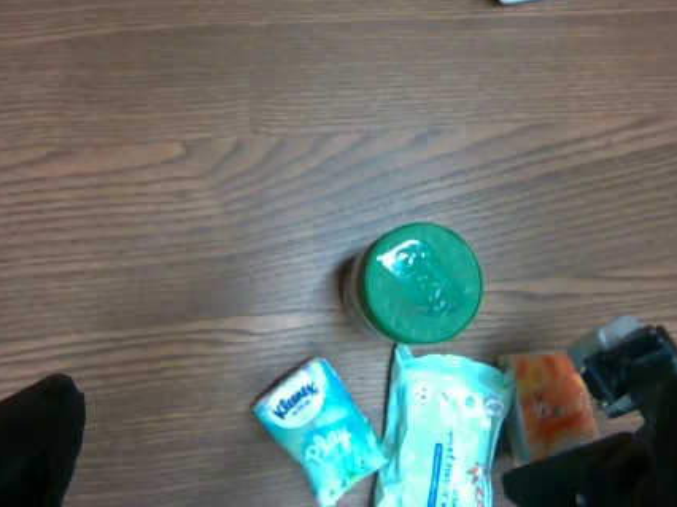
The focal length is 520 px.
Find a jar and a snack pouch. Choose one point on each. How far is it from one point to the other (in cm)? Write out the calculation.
Jar: at (412, 282), depth ≈ 27.1 cm
Snack pouch: at (452, 393), depth ≈ 32.4 cm
Gap in the image plane ≈ 8.2 cm
Depth gap = 32.4 - 27.1 = 5.3 cm
Total distance = √(gap in the image plane² + depth gap²) = √(8.2² + 5.3²) = 9.8 cm
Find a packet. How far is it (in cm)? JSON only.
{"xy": [550, 418], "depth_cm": 32.5}
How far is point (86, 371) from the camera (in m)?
0.32
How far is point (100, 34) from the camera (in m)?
0.36
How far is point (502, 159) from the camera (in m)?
0.39
